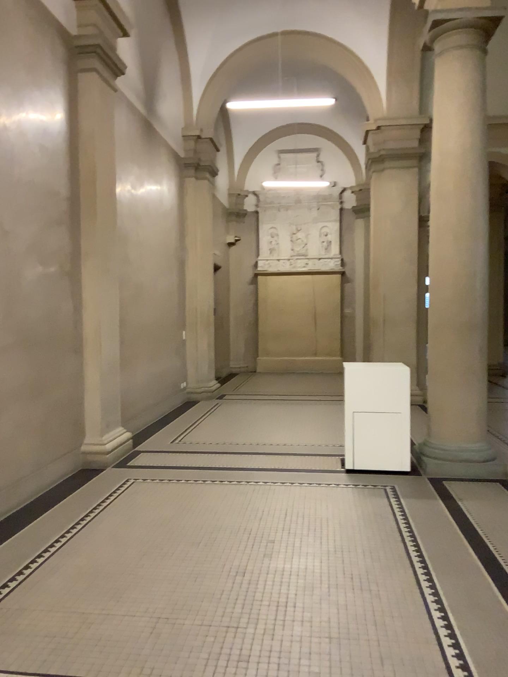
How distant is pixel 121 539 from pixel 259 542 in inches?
35.9

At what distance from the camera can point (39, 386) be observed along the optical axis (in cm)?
475

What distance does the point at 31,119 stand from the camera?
4.59m

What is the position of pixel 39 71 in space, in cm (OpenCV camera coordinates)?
(-180, -222, 469)

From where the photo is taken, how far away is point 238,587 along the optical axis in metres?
3.07

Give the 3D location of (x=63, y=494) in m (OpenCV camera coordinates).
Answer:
(-1.59, 1.31, 4.64)

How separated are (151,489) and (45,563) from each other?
1436 millimetres

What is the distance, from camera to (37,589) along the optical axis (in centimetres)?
306

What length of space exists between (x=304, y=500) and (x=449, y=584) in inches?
62.4

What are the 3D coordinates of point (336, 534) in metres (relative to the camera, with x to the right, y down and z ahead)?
(0.55, 1.33, 3.78)

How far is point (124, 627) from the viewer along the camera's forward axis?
2701mm

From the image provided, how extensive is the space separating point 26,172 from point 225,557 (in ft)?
11.0

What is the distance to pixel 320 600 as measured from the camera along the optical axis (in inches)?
115

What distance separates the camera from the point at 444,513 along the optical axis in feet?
13.4

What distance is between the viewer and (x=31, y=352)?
464cm

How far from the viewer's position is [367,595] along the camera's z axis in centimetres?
297
